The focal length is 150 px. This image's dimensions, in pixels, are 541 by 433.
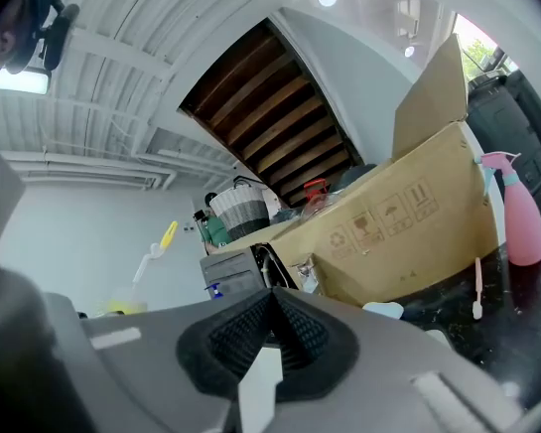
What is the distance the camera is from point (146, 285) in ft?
4.852

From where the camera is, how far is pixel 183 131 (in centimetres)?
153.6

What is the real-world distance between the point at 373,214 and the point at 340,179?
0.946 meters

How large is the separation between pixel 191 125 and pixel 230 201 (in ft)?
4.095

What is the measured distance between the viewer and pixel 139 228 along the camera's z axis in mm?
1695

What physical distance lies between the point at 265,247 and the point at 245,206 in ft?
1.374

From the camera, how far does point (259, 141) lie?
1765mm

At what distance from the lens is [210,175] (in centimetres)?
271.0

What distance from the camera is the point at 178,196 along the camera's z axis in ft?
7.908

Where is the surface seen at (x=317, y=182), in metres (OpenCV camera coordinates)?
(0.221, -0.163, 0.685)

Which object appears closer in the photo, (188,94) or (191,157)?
(188,94)

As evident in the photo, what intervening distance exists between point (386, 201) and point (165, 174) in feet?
8.452

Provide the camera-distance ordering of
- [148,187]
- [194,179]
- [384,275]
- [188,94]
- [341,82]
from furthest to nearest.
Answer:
[194,179] > [148,187] > [188,94] > [341,82] > [384,275]

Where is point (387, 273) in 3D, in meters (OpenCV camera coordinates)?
(0.246, 0.122, 0.258)

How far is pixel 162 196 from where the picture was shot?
215.9 cm

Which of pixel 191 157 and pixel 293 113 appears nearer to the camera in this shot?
pixel 293 113

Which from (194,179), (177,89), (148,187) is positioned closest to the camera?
(177,89)

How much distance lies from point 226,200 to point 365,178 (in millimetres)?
905

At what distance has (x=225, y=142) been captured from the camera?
171.6 centimetres

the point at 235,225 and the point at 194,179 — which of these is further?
the point at 194,179

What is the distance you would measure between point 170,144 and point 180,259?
5.412 ft

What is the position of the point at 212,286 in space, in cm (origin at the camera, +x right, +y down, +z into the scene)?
(-17.0, 20.6, 40.7)

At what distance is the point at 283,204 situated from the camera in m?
2.429
